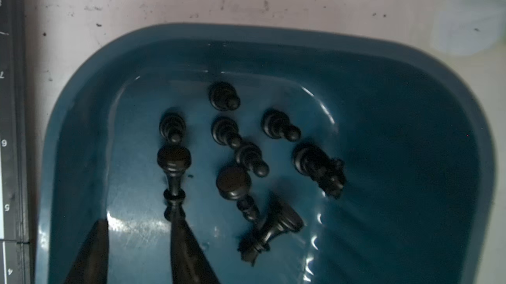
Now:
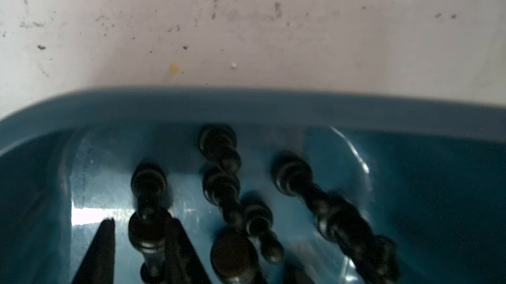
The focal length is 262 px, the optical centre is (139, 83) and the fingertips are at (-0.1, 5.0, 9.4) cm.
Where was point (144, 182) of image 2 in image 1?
[170, 123]
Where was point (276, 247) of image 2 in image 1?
[264, 166]
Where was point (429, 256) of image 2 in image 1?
[367, 173]
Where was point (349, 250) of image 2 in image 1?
[314, 173]
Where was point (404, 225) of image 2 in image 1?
[351, 157]
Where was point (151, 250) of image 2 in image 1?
[174, 173]
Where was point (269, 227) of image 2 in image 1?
[259, 158]
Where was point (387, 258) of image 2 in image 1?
[337, 170]
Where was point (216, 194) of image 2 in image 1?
[222, 133]
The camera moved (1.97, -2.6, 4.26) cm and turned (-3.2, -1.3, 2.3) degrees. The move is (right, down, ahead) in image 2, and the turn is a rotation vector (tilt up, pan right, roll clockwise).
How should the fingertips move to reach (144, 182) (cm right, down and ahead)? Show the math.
Match in image 1: (170, 123)
Lens distortion: small
Without the rotation = (170, 123) rotated by (3.2, 1.3, -2.3) degrees = (177, 107)
Shift in y = 107 - 182 = -75 px
Pixels from centre = 107 - 83 = 24 px
Depth = (focal length * move down - pixels from centre * move ahead) / shift = (262 * (-2.6) - 24 * 4.26) / (-75) = (-681.2 - 102.24) / (-75) = -783.44 / (-75) = 10.4 cm
Right of the camera: about 0.2 cm
Down from the camera: about 3.7 cm
From the fingertips = (right, down, depth) - fingertips = (0.2, 3.7, 10.4) - (-0.1, 5.0, 9.4) = (0.3, -1.3, 1.0) cm
Between the fingers? maybe
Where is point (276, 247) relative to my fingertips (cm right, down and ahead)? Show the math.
Match in image 1: (264, 166)
Lens distortion: small
Without the rotation = (264, 166) rotated by (3.2, 1.3, -2.3) degrees = (272, 146)
Shift in y = 146 - 247 = -101 px
Pixels from centre = 146 - 83 = 63 px
Depth = (focal length * move down - pixels from centre * move ahead) / shift = (262 * (-2.6) - 63 * 4.26) / (-101) = (-681.2 - 268.38) / (-101) = -949.58 / (-101) = 9.4 cm
Right of the camera: about 4.9 cm
Down from the camera: about 5.5 cm
From the fingertips = (right, down, depth) - fingertips = (4.9, 5.5, 9.4) - (-0.1, 5.0, 9.4) = (5.0, 0.5, 0.0) cm
Between the fingers? no
